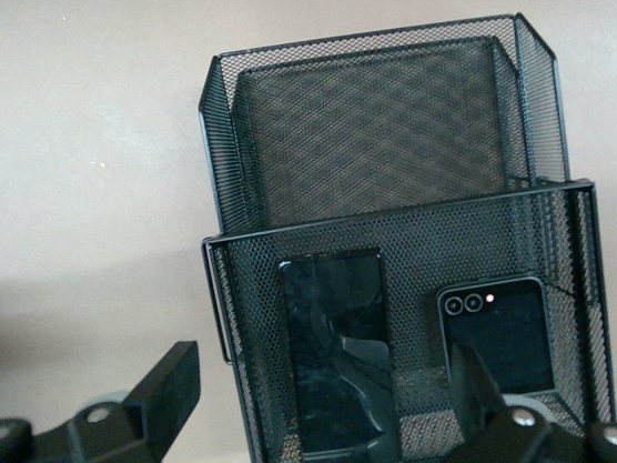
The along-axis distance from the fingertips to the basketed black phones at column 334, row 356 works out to 124 mm.
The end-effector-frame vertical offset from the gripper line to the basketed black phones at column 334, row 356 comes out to 64 mm down.
